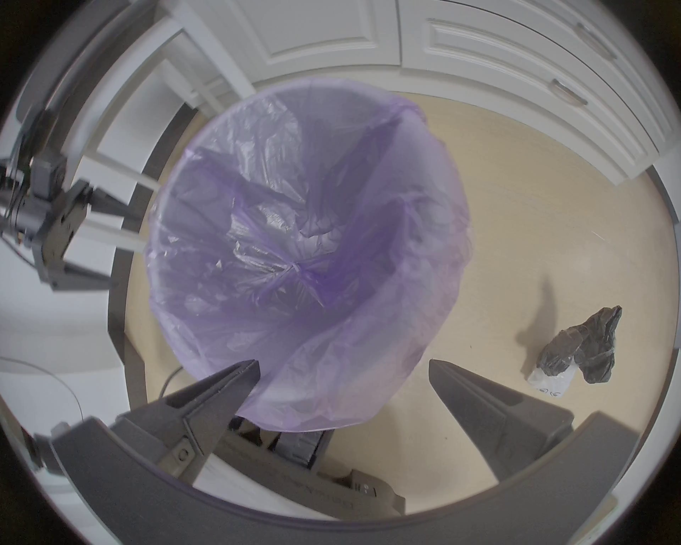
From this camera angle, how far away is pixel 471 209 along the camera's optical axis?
0.946ft

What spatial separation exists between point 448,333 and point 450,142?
0.39m

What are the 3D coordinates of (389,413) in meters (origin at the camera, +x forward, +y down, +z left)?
(0.275, 0.251, -0.088)

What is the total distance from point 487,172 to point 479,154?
0.05m

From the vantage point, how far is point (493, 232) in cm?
27.4

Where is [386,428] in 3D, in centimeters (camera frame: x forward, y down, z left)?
(27.3, 28.7, -8.5)

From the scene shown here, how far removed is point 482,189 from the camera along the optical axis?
0.29 meters

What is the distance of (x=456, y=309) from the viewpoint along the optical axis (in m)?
0.28

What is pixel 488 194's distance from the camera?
28.2 cm

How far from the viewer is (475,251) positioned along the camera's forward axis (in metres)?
0.28

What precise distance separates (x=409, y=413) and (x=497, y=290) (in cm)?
26.7

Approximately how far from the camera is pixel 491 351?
0.25 m

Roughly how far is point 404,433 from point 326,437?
0.15 m

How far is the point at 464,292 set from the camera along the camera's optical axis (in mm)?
276

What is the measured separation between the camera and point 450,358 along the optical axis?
266mm

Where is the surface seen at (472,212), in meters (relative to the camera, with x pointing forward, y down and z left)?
(0.287, -0.112, -0.245)

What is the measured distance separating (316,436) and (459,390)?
251 millimetres
